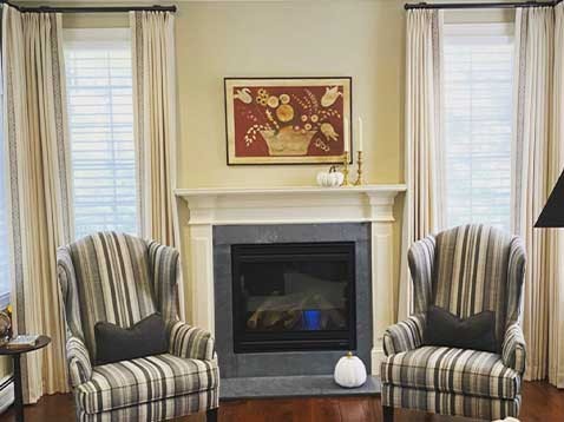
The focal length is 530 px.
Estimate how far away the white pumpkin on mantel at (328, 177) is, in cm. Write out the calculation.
Edges: (316, 176), (344, 176)
True span: about 19.1 cm
Span in pixels = 344 - 316 = 28 px
Distance from the camera = focal length * true span / span in pixels = 530 * 19.1 / 28 = 361.5 cm
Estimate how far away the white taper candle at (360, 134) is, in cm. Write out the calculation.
Edges: (360, 117), (361, 151)
True span: about 23.9 cm
Span in pixels = sqrt((361 - 360)^2 + (151 - 117)^2) = 34 px
Distance from the camera = focal length * true span / span in pixels = 530 * 23.9 / 34 = 372.6 cm
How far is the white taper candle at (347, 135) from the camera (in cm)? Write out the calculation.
Edges: (346, 118), (346, 152)
True span: about 24.5 cm
Span in pixels = 152 - 118 = 34 px
Distance from the camera = focal length * true span / span in pixels = 530 * 24.5 / 34 = 381.9 cm
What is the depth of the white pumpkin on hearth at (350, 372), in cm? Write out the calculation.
Edges: (350, 351), (350, 388)
True span: about 24.9 cm
Span in pixels = 388 - 351 = 37 px
Distance from the camera = focal length * true span / span in pixels = 530 * 24.9 / 37 = 356.7 cm
